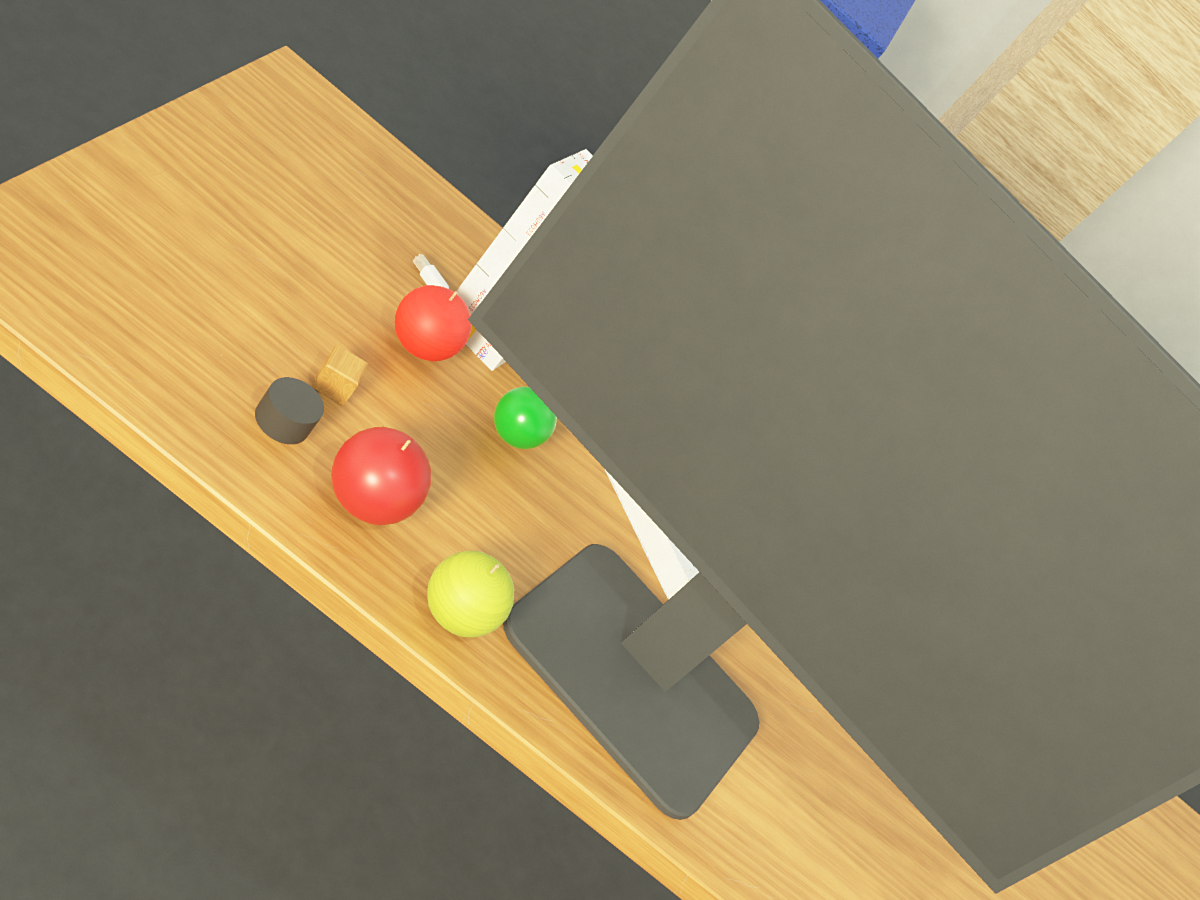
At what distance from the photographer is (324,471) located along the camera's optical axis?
3.481 feet

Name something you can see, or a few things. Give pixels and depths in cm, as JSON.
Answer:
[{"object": "cube", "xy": [339, 375], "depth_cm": 109.7}, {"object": "plug", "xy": [429, 272], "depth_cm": 128.1}]

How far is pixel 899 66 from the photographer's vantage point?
3974 millimetres

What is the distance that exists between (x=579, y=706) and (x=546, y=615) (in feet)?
0.27

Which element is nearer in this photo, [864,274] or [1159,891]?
[864,274]

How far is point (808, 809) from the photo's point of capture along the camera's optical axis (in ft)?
3.75

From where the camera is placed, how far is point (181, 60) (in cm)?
244.2

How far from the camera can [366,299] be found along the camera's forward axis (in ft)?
4.01

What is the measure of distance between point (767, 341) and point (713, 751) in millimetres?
366

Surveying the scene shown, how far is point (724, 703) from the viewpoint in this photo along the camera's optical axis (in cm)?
115.0

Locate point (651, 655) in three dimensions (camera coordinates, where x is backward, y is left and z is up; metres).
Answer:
(-1.110, -0.043, -0.172)

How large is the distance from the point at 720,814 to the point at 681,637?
14.6 centimetres

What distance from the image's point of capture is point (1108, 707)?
913 mm

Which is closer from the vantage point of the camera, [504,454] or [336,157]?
[504,454]

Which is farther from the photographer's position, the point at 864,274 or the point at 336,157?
the point at 336,157

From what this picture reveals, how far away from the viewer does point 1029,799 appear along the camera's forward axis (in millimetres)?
968

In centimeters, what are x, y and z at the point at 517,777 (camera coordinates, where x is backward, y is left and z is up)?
(-187.3, 11.6, -46.1)

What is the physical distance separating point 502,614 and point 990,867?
0.42m
